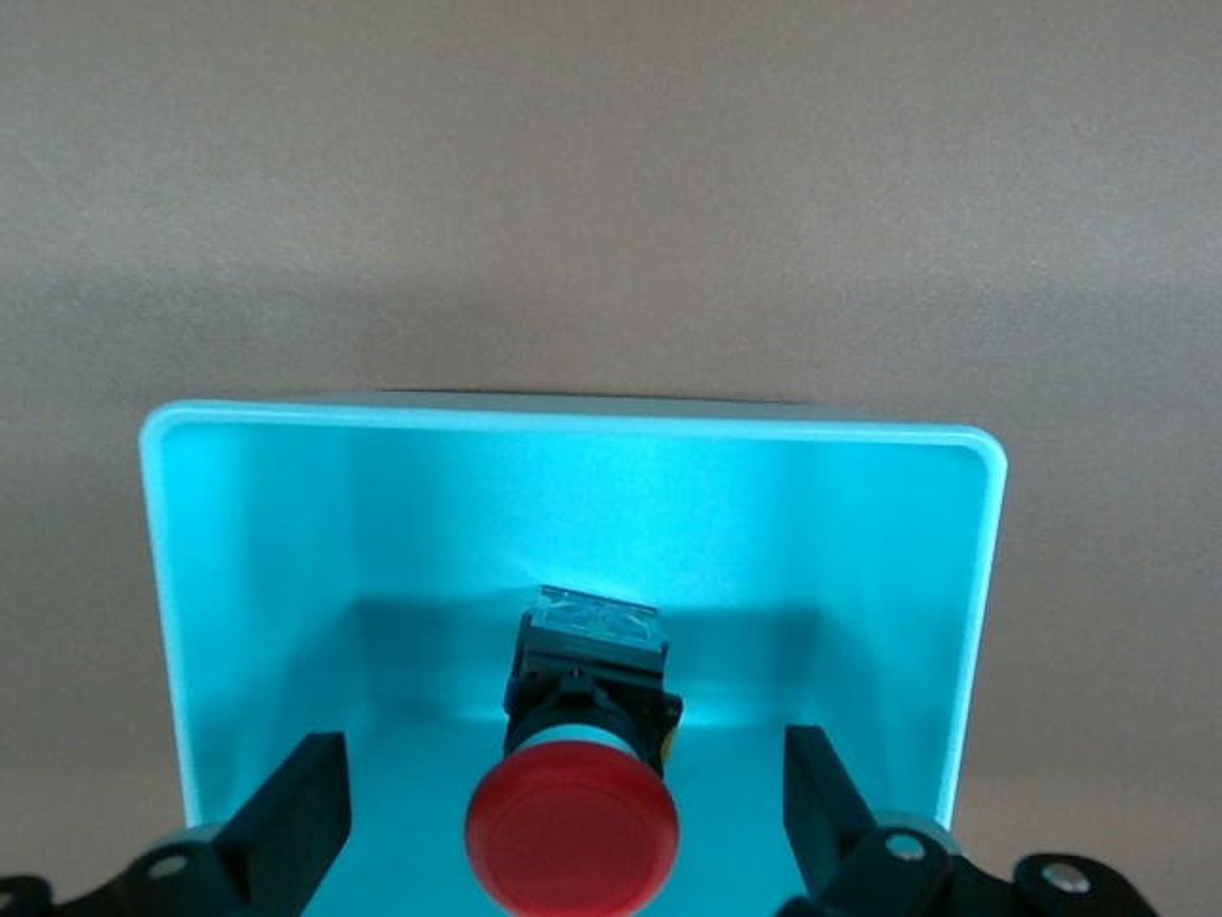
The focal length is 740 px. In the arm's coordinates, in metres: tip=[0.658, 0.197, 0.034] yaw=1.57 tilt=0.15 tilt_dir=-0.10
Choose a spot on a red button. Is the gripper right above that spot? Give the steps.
Red button: at (573, 830)
Spot straight below the gripper: (570, 746)
Offset right in the image ≈ 0.004 m
Offset up in the image ≈ 0.010 m (measured in the arm's xy plane; from this camera angle, the point appears below the landing spot)
Image right, in the arm's axes = (cos(yaw), sin(yaw)) = (cos(1.57), sin(1.57)) = (0.001, 1.000)
Image up, in the arm's axes = (-sin(yaw), cos(yaw)) = (-1.000, 0.001)
Move = offset right × image right + offset up × image up = 0.004 × (0.001, 1.000) + 0.010 × (-1.000, 0.001) = (-0.010, 0.004) m
New position = tip + move = (0.658, 0.197) + (-0.010, 0.004) = (0.648, 0.201) m
Distance to move = √((-0.010)² + 0.004²) = 0.011 m
Lined up (within 0.02 m)? 0.011 < 0.02, so yes
